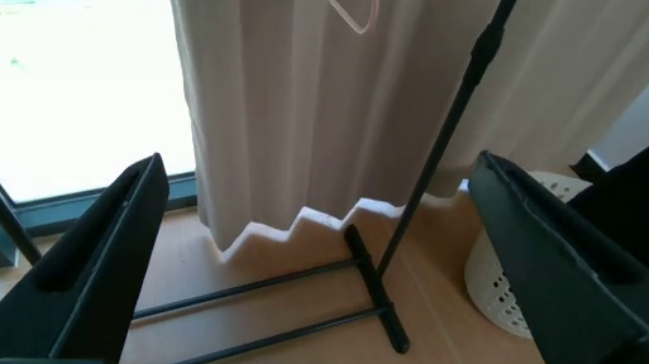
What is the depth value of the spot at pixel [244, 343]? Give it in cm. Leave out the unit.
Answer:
112.9
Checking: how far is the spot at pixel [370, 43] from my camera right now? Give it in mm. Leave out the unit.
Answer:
897
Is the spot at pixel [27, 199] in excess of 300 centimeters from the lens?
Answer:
No.
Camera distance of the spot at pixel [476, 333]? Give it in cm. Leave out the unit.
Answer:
125.3
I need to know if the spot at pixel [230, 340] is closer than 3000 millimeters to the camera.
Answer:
Yes.
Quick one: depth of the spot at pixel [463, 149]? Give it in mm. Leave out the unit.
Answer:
1335
